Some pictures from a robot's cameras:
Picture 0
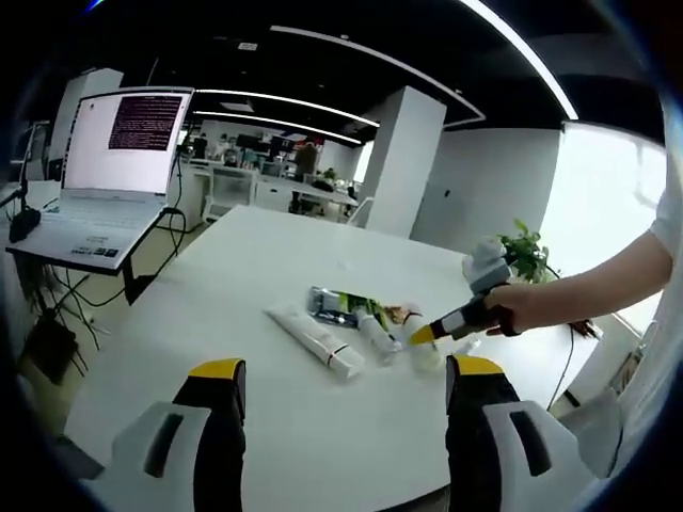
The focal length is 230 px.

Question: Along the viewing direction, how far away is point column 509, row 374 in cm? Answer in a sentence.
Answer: I'd estimate 34 centimeters.

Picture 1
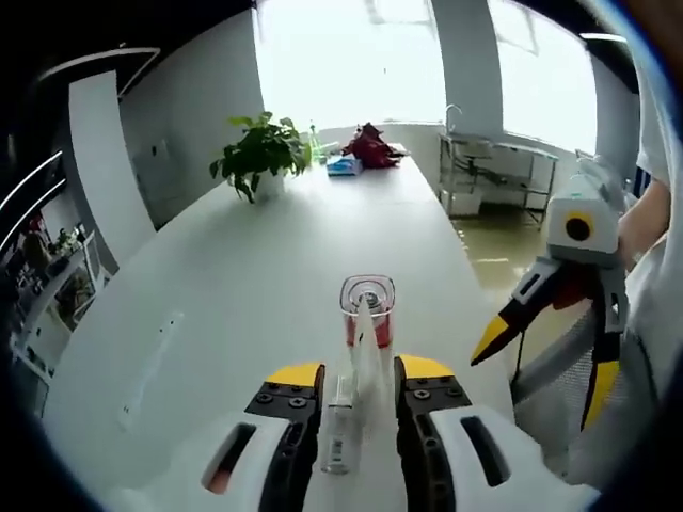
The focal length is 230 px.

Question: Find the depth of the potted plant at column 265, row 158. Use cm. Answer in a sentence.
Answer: I'd estimate 69 centimeters.

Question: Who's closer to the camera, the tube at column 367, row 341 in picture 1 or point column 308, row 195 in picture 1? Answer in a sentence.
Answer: That's the tube at column 367, row 341 in picture 1.

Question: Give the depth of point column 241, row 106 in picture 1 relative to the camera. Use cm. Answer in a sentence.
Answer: Point column 241, row 106 in picture 1 sits about 179 centimeters away.

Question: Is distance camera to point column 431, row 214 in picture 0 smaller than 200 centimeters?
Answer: no

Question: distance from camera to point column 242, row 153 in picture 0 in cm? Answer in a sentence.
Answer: It's about 421 centimeters away.

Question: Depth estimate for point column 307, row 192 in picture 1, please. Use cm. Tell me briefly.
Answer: About 82 centimeters from the camera.

